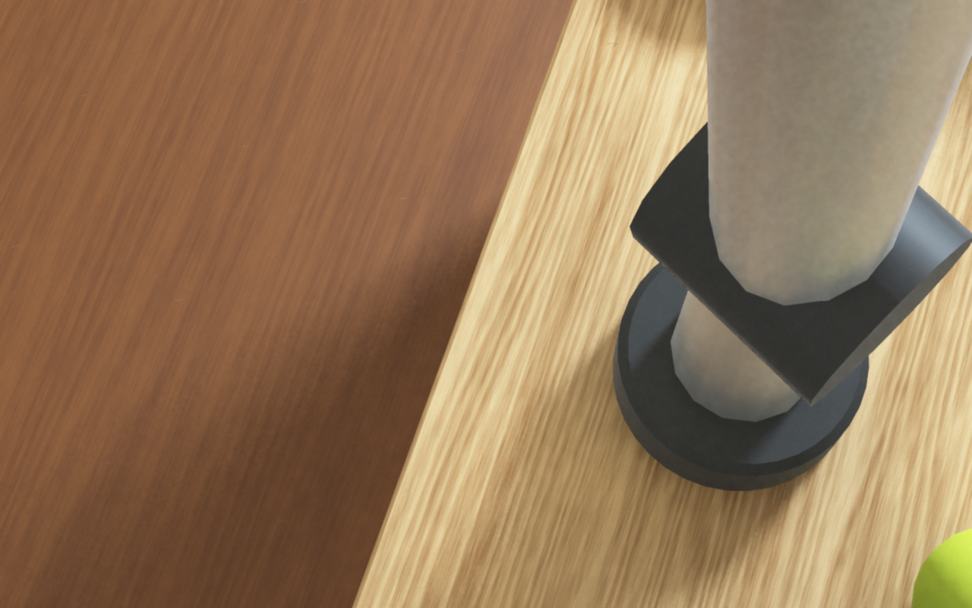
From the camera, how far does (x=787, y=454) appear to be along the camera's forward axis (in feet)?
2.445

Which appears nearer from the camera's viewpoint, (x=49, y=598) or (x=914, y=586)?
(x=914, y=586)

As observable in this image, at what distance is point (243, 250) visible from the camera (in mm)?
1672

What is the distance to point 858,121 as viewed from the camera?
0.403 meters

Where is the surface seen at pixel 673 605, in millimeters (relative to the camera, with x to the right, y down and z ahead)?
(77, 123, 760)

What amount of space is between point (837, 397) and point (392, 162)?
989 mm

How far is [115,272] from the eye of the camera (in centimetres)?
166.4

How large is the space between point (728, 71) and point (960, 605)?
361 millimetres

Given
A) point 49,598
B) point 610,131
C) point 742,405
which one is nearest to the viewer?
point 742,405

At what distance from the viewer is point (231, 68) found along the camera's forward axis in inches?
68.09

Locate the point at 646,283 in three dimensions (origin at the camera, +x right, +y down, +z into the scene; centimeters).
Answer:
(6.7, -0.9, 76.9)

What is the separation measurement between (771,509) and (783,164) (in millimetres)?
351

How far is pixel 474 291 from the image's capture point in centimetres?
80.3

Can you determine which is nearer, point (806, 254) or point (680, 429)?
point (806, 254)

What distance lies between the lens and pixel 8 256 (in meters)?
1.668

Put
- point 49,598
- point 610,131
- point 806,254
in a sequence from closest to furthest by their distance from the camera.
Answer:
point 806,254, point 610,131, point 49,598

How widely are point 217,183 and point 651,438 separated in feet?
3.279

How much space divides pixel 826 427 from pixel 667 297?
0.083 meters

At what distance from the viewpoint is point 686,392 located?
2.471 feet

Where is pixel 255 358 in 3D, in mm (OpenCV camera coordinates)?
(-204, 48, 1640)

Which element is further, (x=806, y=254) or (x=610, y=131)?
(x=610, y=131)

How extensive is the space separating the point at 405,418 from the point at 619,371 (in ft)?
2.868

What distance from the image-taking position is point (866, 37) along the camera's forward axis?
0.350m
